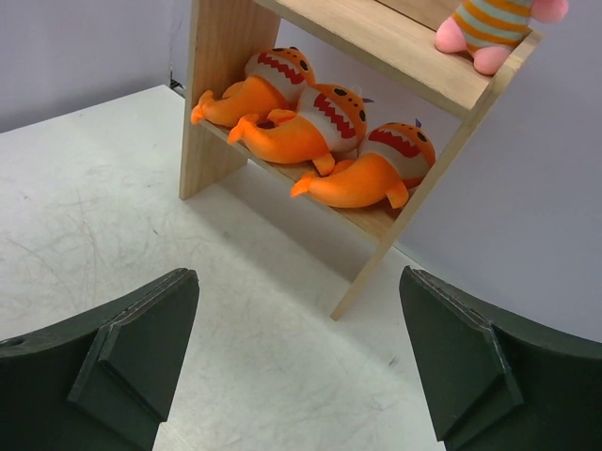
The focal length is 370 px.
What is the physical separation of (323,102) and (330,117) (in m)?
0.03

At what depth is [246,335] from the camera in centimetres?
59.7

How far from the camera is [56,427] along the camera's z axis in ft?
0.22

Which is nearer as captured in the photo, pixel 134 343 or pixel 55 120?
pixel 134 343

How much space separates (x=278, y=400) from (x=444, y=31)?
548 mm

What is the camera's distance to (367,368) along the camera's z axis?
0.62m

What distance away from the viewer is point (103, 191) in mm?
712

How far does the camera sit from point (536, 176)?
0.63 m

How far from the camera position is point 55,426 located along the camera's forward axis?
2.61 inches

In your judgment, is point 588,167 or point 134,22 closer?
point 588,167

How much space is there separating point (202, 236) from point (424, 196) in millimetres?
430

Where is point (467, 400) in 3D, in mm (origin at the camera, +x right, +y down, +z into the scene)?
(42, 44, 91)

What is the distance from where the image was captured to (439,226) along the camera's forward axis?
2.580ft

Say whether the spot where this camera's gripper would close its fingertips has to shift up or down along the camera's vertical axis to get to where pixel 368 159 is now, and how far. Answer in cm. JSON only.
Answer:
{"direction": "up", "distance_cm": 11.0}

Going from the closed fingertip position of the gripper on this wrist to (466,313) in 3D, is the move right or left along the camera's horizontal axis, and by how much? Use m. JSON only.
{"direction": "right", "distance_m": 0.045}

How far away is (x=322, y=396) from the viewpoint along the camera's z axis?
56.5 cm

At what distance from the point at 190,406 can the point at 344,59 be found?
652 mm

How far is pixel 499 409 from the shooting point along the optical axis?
7.6cm

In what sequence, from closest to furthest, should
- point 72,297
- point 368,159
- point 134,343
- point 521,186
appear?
point 134,343, point 368,159, point 72,297, point 521,186

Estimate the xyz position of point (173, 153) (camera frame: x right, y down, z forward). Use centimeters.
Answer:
(-28.4, -16.0, 83.6)

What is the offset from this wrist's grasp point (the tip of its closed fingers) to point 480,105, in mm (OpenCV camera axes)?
(178, -133, 206)

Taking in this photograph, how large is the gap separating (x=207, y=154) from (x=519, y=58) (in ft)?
1.77

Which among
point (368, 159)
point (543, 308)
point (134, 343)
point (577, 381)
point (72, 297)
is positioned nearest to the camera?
point (577, 381)

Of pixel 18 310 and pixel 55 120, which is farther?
pixel 55 120

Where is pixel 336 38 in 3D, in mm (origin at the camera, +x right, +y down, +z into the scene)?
(41, -205, 404)

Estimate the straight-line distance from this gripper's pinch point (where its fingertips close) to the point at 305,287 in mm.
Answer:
551

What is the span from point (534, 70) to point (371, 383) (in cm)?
55.7
